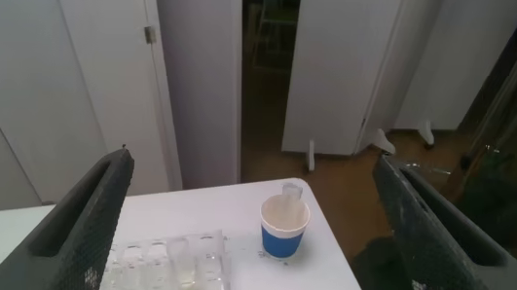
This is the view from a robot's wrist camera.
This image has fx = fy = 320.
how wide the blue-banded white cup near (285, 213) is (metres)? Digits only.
0.065
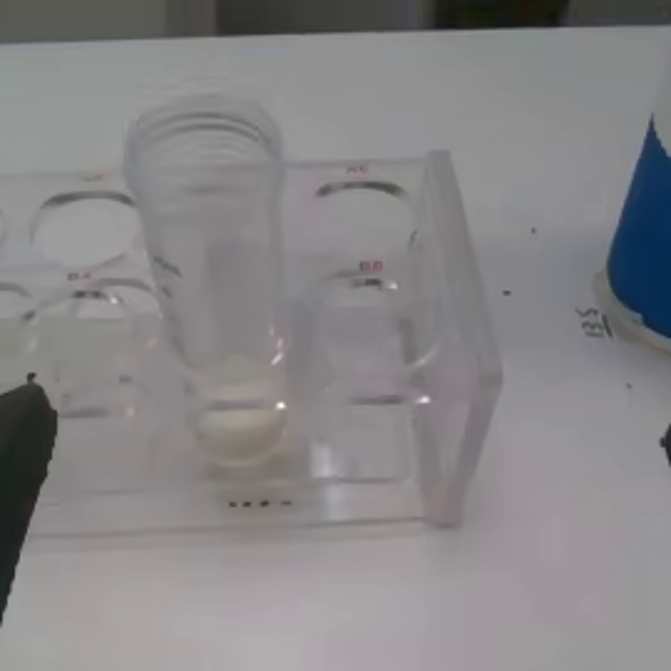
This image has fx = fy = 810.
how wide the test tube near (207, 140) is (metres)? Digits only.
0.028
